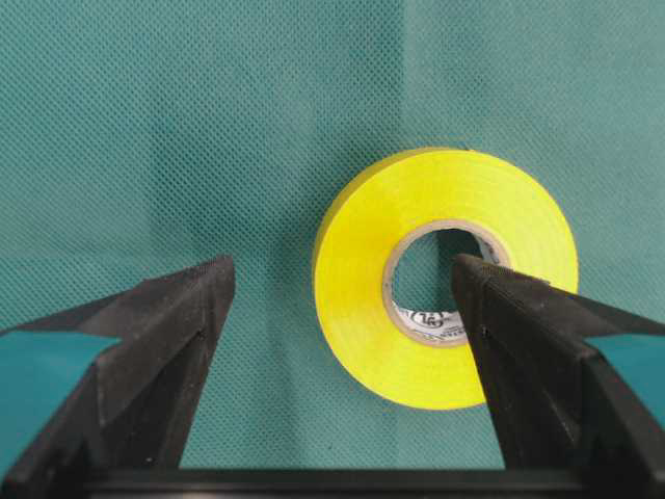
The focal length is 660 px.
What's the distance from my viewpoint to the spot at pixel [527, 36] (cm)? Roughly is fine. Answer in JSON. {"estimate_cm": 19}
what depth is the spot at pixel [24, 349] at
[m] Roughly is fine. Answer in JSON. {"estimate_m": 0.10}
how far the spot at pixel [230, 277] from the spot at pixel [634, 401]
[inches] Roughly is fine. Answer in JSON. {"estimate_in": 4}
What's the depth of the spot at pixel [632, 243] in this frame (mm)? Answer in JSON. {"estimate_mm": 204}
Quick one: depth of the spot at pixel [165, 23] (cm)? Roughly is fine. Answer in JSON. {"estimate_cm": 18}
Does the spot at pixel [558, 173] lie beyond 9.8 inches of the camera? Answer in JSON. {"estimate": false}
